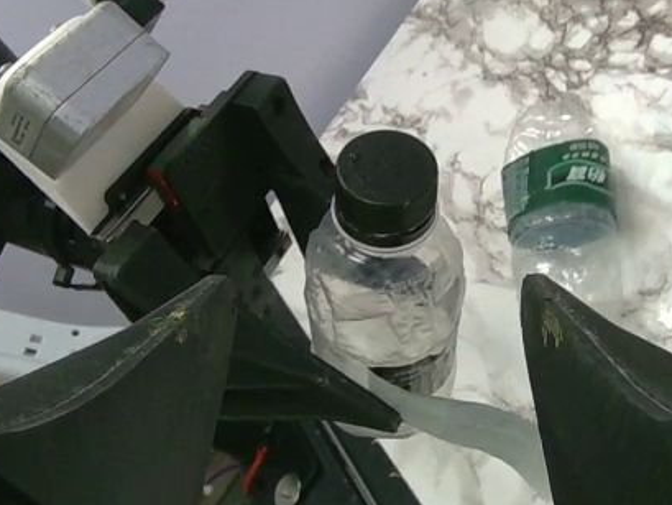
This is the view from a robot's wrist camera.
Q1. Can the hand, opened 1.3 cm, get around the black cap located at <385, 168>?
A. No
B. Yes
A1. A. No

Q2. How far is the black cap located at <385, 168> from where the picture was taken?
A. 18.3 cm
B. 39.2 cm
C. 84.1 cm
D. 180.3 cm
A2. A. 18.3 cm

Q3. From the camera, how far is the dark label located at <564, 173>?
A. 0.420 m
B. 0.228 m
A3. A. 0.420 m

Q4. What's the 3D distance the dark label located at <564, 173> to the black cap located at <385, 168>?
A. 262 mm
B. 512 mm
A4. A. 262 mm

